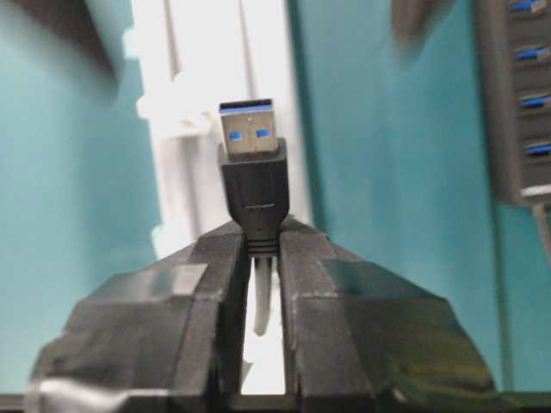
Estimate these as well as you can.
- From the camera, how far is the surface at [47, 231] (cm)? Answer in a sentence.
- The surface at [47, 231] lies at roughly 25 centimeters from the camera.
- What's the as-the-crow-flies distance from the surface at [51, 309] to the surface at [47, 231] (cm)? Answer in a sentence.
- Measured in 3D, the distance from the surface at [51, 309] to the surface at [47, 231] is 4 centimeters.
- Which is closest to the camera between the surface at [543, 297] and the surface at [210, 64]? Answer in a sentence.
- Of the surface at [543, 297] and the surface at [210, 64], the camera is closer to the surface at [210, 64].
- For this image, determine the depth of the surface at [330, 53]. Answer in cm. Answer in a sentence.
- The surface at [330, 53] appears at a camera distance of 25 centimeters.
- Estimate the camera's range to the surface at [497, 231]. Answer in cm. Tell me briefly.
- The depth of the surface at [497, 231] is 26 centimeters.
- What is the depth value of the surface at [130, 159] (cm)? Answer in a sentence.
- The picture puts the surface at [130, 159] at a depth of 25 centimeters.
